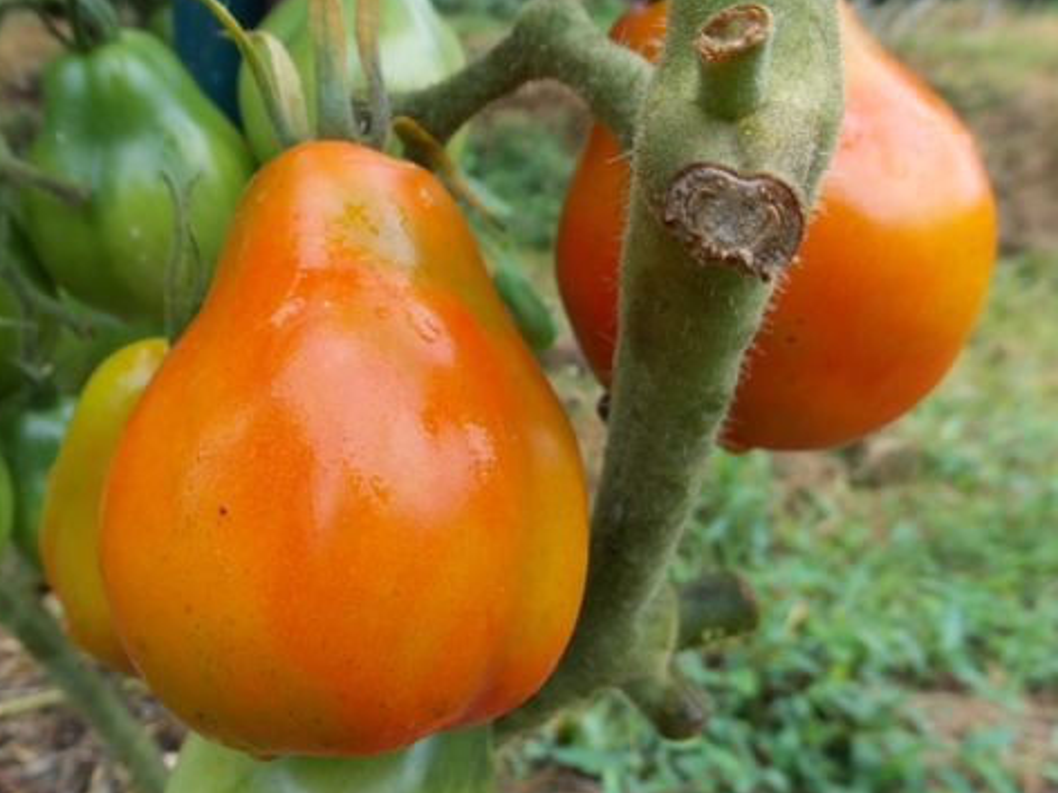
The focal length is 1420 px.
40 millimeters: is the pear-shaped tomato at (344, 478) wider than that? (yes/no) yes
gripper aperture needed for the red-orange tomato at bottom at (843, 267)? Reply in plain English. The red-orange tomato at bottom at (843, 267) is approximately 81 millimeters in width.
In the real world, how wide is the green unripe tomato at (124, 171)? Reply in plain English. The real width of the green unripe tomato at (124, 171) is roughly 66 millimeters.
